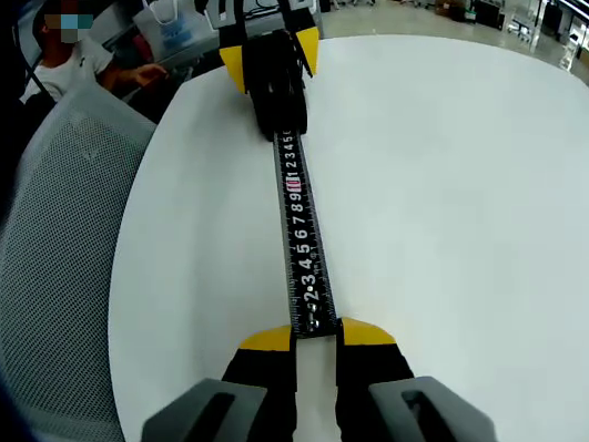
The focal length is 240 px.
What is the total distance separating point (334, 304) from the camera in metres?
0.13

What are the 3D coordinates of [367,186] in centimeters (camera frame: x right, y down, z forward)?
(5.3, -2.5, 16.2)

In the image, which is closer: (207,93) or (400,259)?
(400,259)

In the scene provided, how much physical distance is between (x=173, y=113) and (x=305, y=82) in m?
0.20

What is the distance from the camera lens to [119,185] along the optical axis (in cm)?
24.6

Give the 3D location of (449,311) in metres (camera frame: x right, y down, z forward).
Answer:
(0.092, 0.056, 0.111)

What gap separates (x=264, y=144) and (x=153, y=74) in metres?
0.86

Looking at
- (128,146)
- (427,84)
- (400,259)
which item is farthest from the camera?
(128,146)

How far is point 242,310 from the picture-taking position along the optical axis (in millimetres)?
142

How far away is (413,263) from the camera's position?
131 millimetres

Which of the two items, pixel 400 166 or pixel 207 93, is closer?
pixel 400 166

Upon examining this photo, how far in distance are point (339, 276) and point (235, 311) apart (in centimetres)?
7.1

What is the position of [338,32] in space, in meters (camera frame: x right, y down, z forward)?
(0.452, -2.202, 2.050)

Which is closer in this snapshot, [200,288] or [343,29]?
[200,288]

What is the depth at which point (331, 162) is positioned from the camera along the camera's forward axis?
7.06 inches

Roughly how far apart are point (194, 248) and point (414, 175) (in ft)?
0.58

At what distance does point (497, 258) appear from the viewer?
0.12 metres

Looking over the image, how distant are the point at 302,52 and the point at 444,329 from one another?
9.45 inches

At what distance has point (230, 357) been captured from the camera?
0.13 m

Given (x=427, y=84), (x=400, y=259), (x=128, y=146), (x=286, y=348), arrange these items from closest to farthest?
1. (x=286, y=348)
2. (x=400, y=259)
3. (x=427, y=84)
4. (x=128, y=146)

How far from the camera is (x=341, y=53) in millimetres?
272

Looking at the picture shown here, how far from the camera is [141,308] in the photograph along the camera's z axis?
0.16m

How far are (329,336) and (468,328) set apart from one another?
87mm
